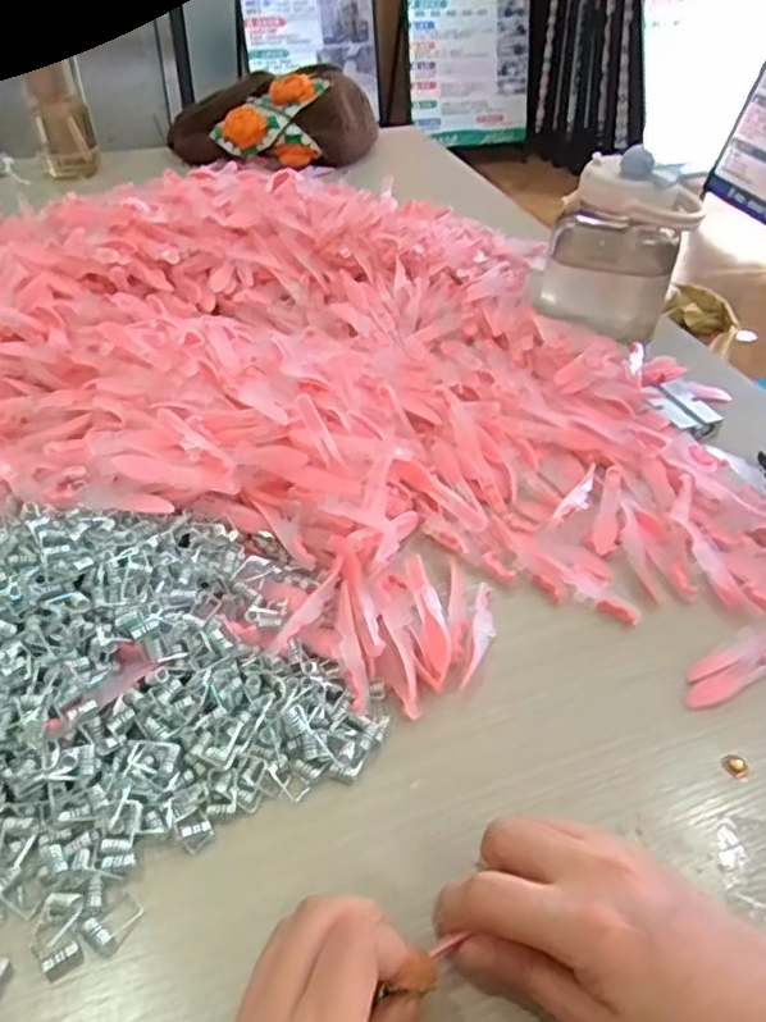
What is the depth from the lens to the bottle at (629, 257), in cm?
64.7
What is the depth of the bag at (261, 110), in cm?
100.4
